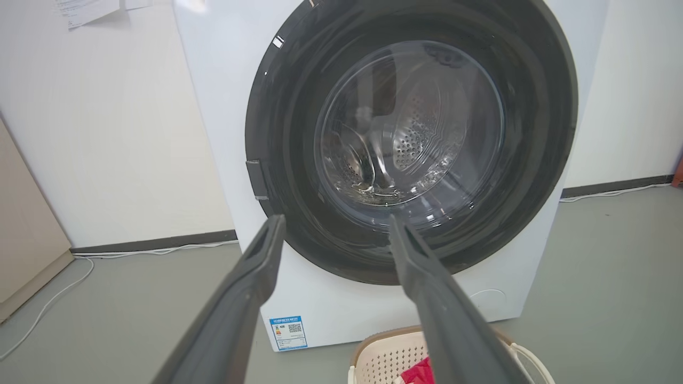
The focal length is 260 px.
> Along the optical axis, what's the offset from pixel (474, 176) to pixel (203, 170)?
~0.466 m.
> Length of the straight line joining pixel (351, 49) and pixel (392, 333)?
~0.512 m.
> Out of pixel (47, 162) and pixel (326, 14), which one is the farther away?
Pixel (47, 162).
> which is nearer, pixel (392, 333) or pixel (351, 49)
Pixel (351, 49).
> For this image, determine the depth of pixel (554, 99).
~0.365 m.
